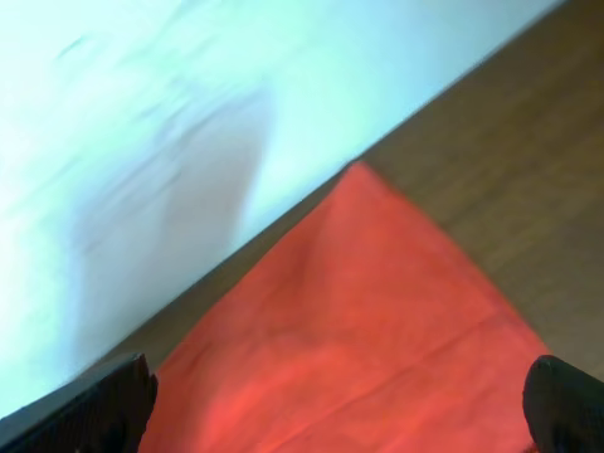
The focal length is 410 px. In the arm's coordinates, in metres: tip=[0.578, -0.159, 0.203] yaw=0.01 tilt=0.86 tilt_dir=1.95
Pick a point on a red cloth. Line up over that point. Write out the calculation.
Red cloth: pixel (363, 351)
Going straight down, the gripper lands at: (460, 376)
Gap right in the image ≈ -0.068 m
Gap up in the image ≈ 0.017 m
Image right, in the arm's axes = (cos(yaw), sin(yaw)) = (cos(0.01), sin(0.01)) = (1.000, 0.010)
Image up, in the arm's axes = (-sin(yaw), cos(yaw)) = (-0.010, 1.000)
Move = gap right × image right + gap up × image up = -0.068 × (1.000, 0.010) + 0.017 × (-0.010, 1.000) = (-0.068, 0.016) m
Goal = tip + move = (0.578, -0.159) + (-0.068, 0.016) = (0.510, -0.143) m
Length of the move = √((-0.068)² + 0.016²) = 0.070 m
Lined up before moving (within 0.02 m)? 0.070 ≥ 0.02, so no
